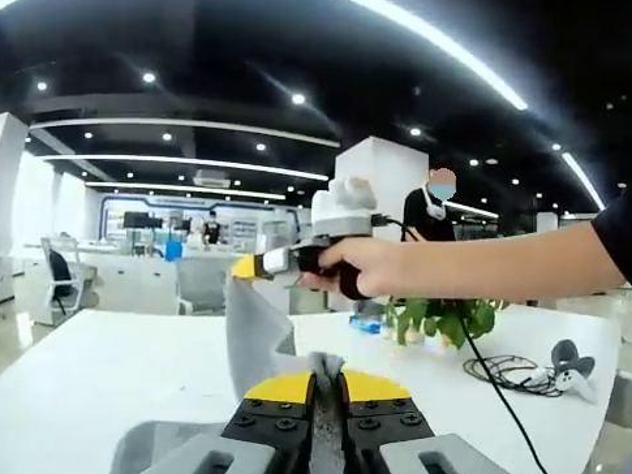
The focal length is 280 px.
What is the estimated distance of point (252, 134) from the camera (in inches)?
166.32

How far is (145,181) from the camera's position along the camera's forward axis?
5305 mm

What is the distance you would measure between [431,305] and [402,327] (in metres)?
0.114

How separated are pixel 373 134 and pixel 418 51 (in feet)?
5.912

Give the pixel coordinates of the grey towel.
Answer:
(254, 327)

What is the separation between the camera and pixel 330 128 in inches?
152.44

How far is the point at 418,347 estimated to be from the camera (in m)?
0.823

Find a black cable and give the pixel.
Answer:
(504, 373)

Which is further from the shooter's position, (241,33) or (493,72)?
(241,33)

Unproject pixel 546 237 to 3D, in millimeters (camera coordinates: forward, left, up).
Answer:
(172, -192, 2)

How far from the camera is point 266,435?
0.208 feet

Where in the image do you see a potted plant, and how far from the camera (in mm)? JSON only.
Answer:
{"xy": [439, 318], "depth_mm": 693}

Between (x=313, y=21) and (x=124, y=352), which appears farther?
(x=313, y=21)

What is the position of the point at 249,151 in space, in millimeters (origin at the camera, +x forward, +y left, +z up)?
(4840, 1242, 1571)

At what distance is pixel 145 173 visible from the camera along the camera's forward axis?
208.53 inches

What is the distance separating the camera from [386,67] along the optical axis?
247.4cm

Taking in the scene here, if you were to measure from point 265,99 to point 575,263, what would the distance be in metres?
3.682

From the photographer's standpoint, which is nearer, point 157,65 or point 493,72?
point 493,72

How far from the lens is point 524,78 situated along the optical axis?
1937 mm

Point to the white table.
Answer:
(100, 373)

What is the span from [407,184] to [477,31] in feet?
7.833
